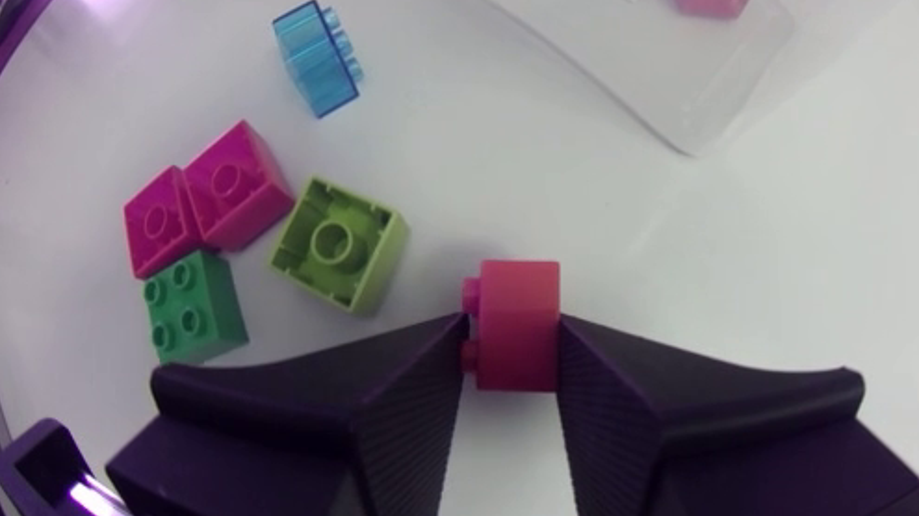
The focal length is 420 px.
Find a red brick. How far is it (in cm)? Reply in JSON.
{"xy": [517, 322], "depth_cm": 9.9}
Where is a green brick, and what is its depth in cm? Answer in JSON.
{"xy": [186, 301], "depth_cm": 10.6}
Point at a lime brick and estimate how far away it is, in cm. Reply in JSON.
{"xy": [336, 245], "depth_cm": 11.8}
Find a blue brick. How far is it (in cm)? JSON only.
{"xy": [322, 51], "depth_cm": 12.5}
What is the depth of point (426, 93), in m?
0.154
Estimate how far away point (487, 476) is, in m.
0.111
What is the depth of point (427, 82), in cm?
15.5
